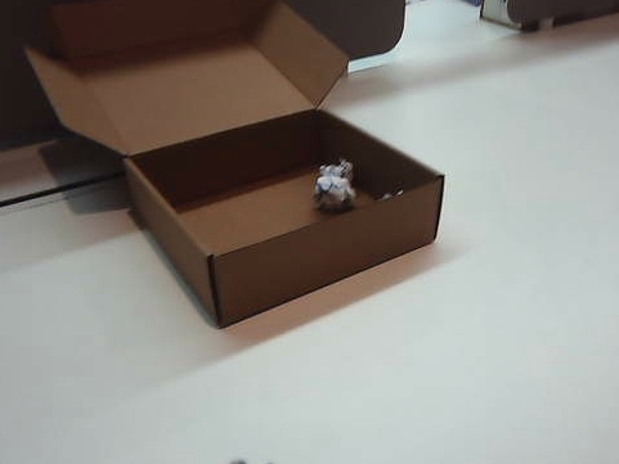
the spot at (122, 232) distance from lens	52.8 centimeters.
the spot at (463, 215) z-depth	53.1 centimeters.
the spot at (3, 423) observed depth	35.2 centimeters.
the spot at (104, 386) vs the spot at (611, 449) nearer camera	The spot at (611, 449).
